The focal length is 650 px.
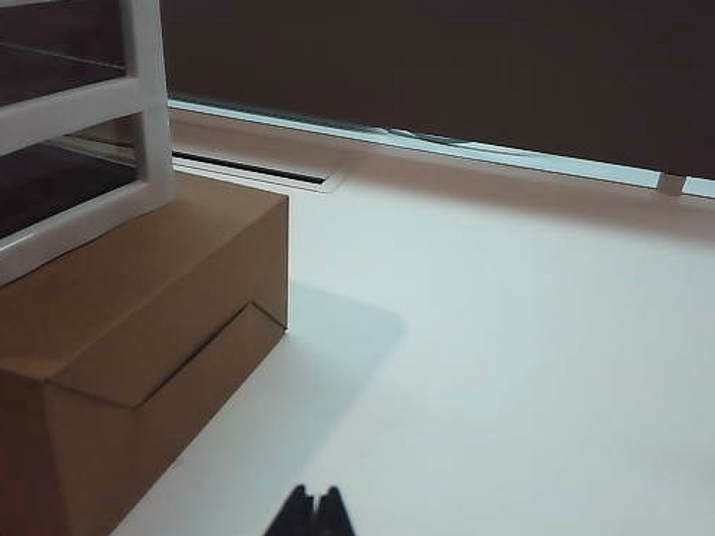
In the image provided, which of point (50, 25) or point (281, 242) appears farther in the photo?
point (281, 242)

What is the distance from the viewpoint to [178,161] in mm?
609

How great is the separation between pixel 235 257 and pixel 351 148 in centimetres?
38.7

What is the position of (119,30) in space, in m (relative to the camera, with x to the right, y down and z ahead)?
(-0.101, -0.101, 0.280)

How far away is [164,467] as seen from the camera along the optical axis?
291mm

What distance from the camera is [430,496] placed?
291 millimetres

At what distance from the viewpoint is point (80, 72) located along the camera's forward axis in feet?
0.884

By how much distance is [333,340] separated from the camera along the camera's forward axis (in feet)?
1.269

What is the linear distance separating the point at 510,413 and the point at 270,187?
1.048 feet

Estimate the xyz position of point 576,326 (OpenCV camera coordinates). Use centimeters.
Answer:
(14.1, 3.7, 41.6)

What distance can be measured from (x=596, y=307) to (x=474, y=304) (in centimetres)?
8.4

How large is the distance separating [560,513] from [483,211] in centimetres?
31.7

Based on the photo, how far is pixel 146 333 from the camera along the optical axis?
0.256 meters

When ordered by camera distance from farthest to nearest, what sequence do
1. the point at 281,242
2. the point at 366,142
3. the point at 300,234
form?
the point at 366,142 → the point at 300,234 → the point at 281,242

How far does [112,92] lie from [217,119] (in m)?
0.455

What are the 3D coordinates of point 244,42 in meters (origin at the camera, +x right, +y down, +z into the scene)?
(-0.114, -0.228, 0.661)

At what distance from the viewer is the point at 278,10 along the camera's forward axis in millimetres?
632

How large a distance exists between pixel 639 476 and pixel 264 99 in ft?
1.716

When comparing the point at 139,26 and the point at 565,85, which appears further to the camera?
the point at 565,85

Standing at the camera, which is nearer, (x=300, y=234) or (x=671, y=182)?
(x=300, y=234)

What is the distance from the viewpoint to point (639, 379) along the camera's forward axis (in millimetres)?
372

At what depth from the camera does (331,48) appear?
2.083 feet

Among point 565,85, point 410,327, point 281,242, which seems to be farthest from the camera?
point 565,85
